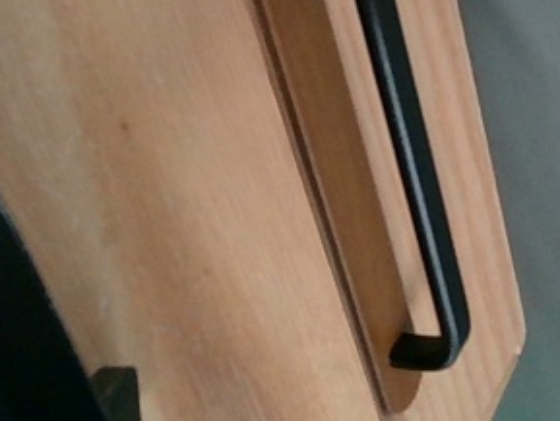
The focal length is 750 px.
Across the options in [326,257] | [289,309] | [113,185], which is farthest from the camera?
[326,257]

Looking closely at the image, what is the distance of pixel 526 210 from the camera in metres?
0.379

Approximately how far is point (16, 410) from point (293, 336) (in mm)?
128

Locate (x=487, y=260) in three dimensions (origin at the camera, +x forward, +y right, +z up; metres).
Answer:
(0.372, 0.105, -0.026)

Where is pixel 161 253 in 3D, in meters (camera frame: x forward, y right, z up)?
(0.177, -0.026, -0.009)

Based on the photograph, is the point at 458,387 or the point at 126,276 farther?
the point at 458,387

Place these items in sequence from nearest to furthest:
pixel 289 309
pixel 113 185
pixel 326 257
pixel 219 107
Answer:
pixel 113 185 → pixel 219 107 → pixel 289 309 → pixel 326 257

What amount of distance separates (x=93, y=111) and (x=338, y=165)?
10.3 centimetres

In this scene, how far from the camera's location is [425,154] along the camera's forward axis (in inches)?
9.27

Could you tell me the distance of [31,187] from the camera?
0.489ft

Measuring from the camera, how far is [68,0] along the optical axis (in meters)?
0.153

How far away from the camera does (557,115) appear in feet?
1.118

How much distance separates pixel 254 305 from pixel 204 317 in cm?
2.0

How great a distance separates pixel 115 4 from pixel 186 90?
0.091ft

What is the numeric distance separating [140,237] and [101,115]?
0.093 feet

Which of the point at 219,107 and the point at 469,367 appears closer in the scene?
the point at 219,107

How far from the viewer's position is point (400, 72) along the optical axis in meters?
0.221

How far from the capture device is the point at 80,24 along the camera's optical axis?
15.6 cm

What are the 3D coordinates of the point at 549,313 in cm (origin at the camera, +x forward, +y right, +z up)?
(40.6, 14.9, -5.8)

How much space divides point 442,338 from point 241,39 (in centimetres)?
13.1

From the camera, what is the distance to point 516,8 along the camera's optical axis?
32.5cm

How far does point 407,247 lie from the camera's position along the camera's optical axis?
0.291 m

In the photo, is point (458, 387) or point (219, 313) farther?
point (458, 387)
